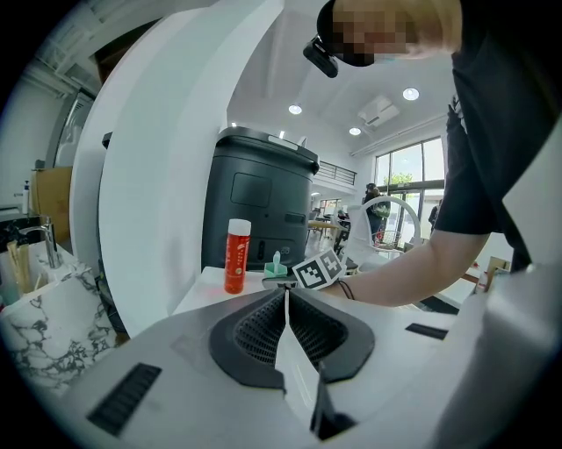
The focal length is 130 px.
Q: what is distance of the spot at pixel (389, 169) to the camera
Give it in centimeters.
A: approximately 481.3 centimeters
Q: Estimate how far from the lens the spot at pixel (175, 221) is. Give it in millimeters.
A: approximately 252 millimeters
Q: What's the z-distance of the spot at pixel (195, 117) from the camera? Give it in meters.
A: approximately 0.222 meters
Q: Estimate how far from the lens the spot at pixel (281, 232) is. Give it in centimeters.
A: approximately 60.1 centimeters
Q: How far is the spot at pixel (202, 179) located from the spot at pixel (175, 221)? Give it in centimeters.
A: approximately 17.2 centimeters
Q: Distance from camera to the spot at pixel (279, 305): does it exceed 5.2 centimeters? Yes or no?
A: yes
